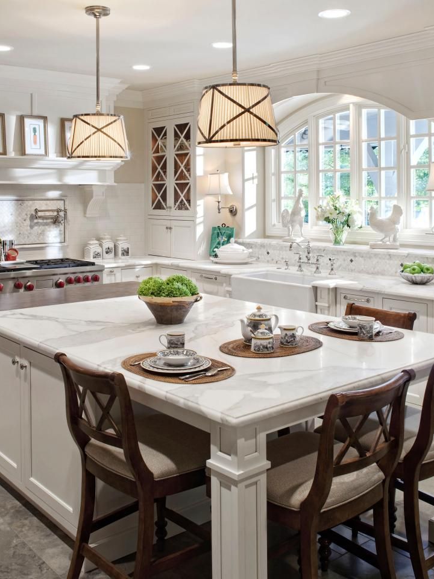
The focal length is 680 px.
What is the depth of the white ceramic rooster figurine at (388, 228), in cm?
546.1
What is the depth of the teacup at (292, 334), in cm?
285.7
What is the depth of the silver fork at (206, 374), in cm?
241.2
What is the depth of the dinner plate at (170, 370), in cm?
244.3
